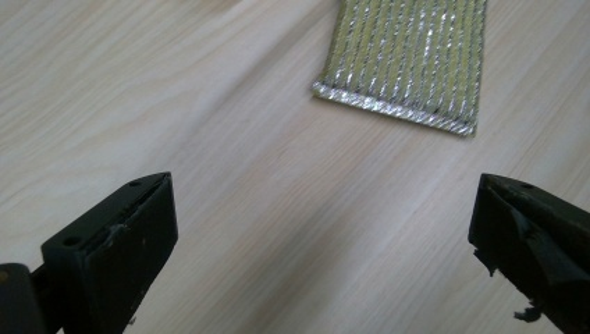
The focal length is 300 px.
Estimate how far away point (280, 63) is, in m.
0.175
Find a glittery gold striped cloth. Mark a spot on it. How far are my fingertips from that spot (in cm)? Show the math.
Where the fingertips would meet: pixel (320, 187), depth ≈ 11.4 cm
Glittery gold striped cloth: pixel (402, 73), depth ≈ 17.6 cm
Ahead = object depth − fingertip depth = 17.6 − 11.4 = 6.2 cm
Right of the fingertips ≈ 5.3 cm
Down from the fingertips ≈ -6.2 cm
Straight-line distance = √(ahead² + right² + down²) = √(6.2² + 5.3² + (-6.2)²) = 10.2 cm
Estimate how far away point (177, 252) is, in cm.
14.9
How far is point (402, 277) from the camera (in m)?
0.154
